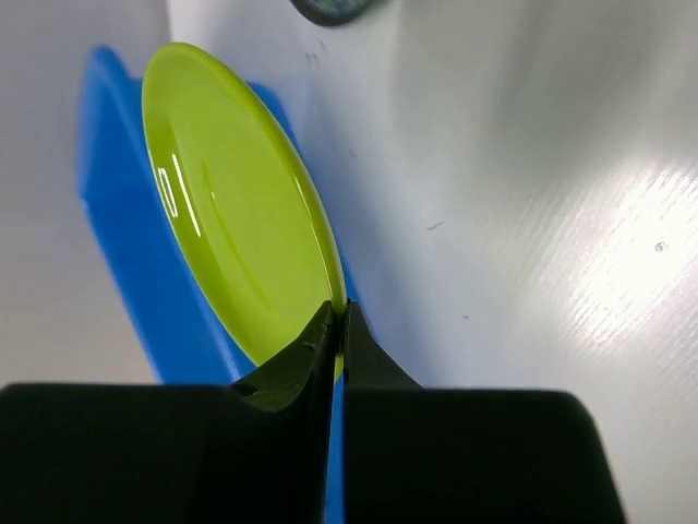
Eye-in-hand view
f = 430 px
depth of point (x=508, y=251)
About 269 mm.
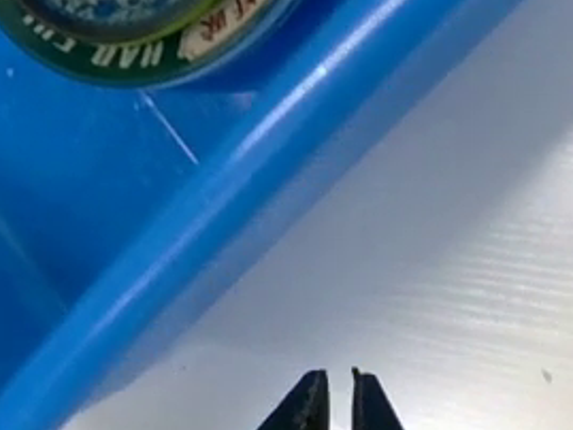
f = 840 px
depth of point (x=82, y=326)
About 237 mm.
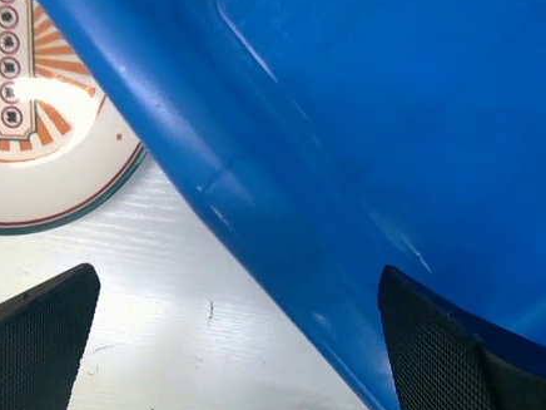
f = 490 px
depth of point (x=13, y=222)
About 281 mm.
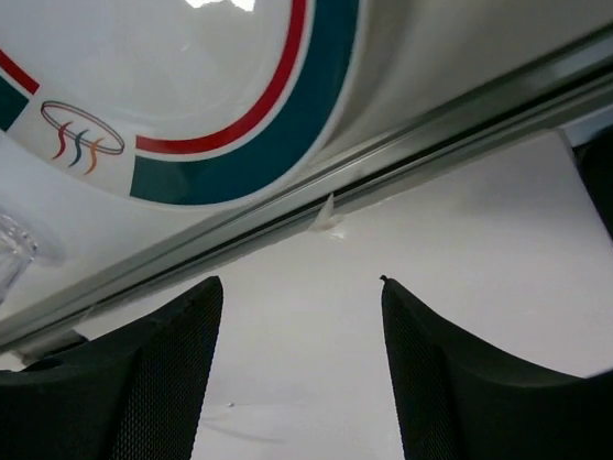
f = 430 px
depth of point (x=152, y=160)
About 202 mm.
